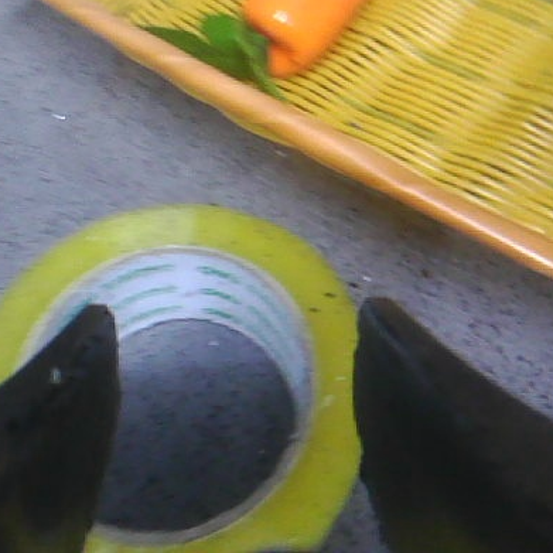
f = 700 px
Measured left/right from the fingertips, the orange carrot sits 3cm to the right.
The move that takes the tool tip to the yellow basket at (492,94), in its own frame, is 12cm to the right, 0cm up and 20cm forward.
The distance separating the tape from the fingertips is 10cm.
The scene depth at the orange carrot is 29cm.
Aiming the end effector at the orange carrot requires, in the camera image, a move up.
